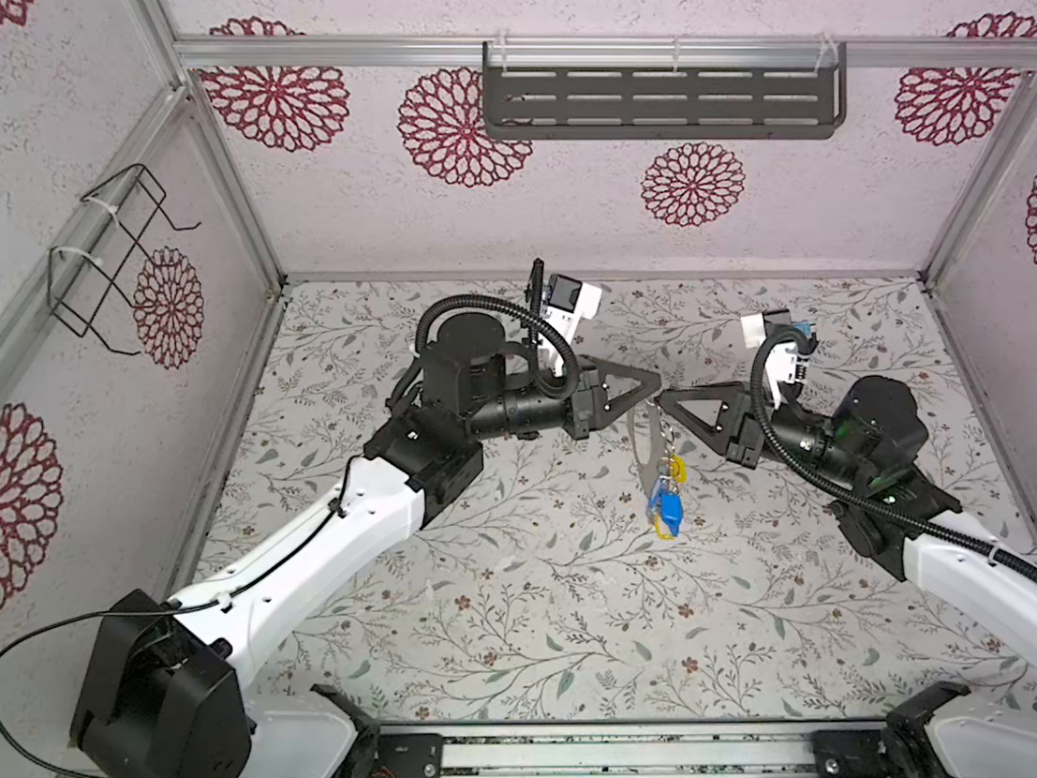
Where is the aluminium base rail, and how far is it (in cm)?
(870, 776), 74.7 cm
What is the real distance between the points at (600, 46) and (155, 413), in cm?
78.0
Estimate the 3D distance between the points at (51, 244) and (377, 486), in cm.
50.5
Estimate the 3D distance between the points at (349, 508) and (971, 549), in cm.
47.7
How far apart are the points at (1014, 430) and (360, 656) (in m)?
1.00
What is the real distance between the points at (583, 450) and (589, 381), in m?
0.42
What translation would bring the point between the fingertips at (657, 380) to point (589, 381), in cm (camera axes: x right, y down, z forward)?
-6.8, -0.2, -6.7
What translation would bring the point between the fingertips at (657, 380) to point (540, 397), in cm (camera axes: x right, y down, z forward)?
-11.2, 1.3, -5.5
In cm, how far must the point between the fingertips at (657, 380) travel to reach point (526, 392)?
13.6
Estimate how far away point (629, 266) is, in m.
1.27
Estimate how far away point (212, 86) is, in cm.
99.8
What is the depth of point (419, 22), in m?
0.93
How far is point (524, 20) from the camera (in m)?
0.93
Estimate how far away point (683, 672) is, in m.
0.82
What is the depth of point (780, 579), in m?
0.90
